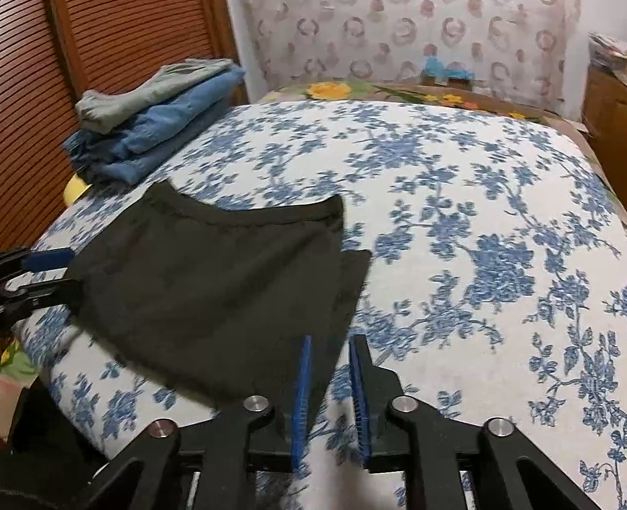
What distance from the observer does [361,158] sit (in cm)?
31.7

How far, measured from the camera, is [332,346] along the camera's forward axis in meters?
0.17

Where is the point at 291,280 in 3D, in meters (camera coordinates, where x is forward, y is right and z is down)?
(0.202, -0.014, 0.016)

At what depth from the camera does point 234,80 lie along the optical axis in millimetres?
458

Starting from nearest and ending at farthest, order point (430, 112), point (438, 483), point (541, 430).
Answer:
point (438, 483)
point (541, 430)
point (430, 112)

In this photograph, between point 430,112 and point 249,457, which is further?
point 430,112

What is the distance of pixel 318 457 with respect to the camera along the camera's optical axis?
131mm

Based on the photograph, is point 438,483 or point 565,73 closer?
point 438,483

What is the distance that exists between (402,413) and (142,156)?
1.371 feet

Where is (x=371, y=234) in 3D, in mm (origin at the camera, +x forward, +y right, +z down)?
(232, 42, -15)

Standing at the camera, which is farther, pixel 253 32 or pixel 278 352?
pixel 253 32

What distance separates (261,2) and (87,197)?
2.17 metres

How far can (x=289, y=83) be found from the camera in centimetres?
218.3

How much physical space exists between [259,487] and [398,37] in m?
2.22

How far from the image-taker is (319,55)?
1924mm

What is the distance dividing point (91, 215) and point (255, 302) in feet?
1.03

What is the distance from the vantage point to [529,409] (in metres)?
0.12

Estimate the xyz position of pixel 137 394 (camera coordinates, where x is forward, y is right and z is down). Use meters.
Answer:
(0.166, -0.113, 0.087)

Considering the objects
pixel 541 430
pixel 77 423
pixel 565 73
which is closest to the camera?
pixel 541 430

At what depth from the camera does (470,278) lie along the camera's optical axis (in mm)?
189

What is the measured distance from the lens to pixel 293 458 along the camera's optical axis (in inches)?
2.46

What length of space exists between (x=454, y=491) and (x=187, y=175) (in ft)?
1.26

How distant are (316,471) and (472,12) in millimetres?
2218
